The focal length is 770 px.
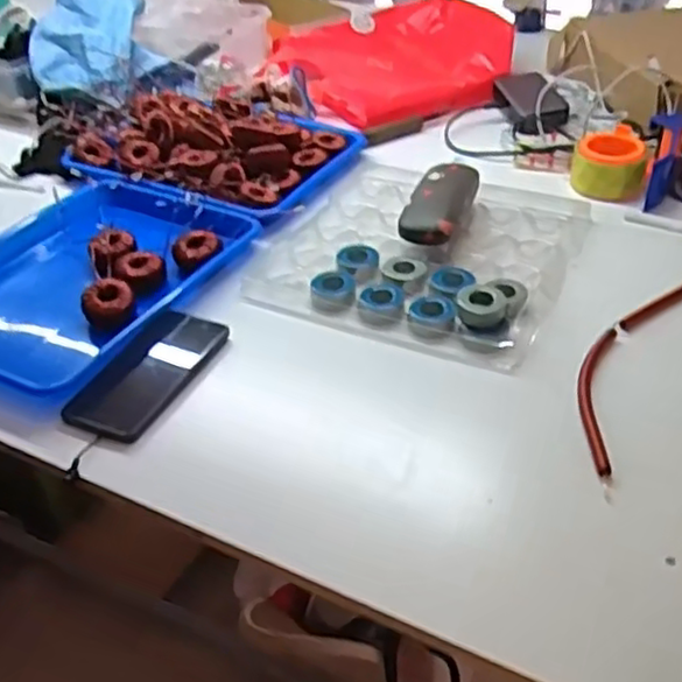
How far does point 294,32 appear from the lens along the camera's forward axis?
128.1 cm

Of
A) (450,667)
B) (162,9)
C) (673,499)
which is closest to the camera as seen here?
(673,499)

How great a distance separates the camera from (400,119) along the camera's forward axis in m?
1.096

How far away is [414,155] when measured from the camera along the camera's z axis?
3.387 feet

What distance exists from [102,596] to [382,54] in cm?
104.8

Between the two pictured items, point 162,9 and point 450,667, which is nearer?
point 450,667

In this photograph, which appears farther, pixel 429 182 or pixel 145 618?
pixel 145 618

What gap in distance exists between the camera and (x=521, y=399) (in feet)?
2.153

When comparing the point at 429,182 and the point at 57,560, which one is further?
the point at 57,560

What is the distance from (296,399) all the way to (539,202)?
41.5cm

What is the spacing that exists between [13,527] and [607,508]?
1.100m

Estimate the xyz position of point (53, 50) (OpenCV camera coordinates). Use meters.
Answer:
(-0.407, -0.409, 1.134)

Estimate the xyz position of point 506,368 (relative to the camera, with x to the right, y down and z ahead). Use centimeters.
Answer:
(14.9, 2.6, 68.8)

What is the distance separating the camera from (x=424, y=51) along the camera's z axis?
1.206 meters

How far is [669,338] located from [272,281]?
1.305 ft

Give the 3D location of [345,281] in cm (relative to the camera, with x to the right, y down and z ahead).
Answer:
(0.5, -6.0, 79.3)

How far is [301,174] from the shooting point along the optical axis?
953 mm

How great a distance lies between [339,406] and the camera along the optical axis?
65.7 centimetres

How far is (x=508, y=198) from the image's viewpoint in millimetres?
916

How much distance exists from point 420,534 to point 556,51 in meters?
0.906

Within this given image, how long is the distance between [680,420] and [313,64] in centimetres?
81.4

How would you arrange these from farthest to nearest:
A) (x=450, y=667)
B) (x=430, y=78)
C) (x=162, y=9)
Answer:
1. (x=162, y=9)
2. (x=430, y=78)
3. (x=450, y=667)

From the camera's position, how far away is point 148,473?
0.606 meters
